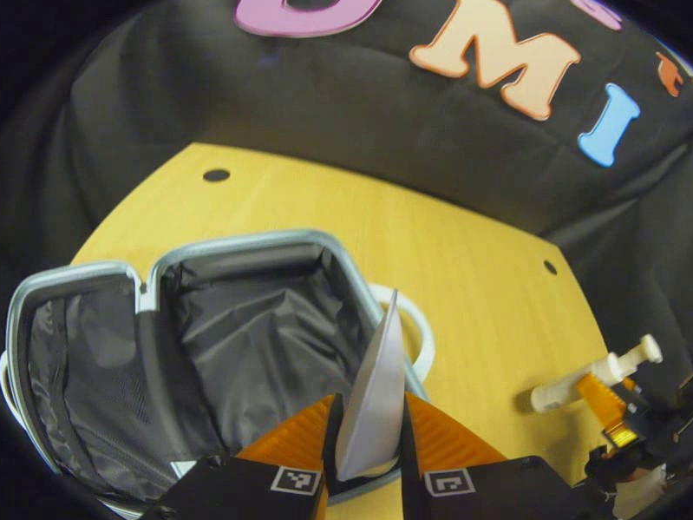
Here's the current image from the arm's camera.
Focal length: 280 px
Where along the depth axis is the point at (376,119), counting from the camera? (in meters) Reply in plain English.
The point at (376,119) lies at roughly 0.470 m from the camera.
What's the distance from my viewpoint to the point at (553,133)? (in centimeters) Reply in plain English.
The z-distance from the camera to the point at (553,133) is 44.0 cm.
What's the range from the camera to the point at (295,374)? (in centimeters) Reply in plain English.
The camera sees the point at (295,374) at a depth of 27.4 cm.
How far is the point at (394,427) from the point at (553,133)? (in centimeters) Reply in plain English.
The straight-line distance between the point at (394,427) and the point at (553,133) is 70.2 cm.
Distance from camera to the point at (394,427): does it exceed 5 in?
no
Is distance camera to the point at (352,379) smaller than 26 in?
yes
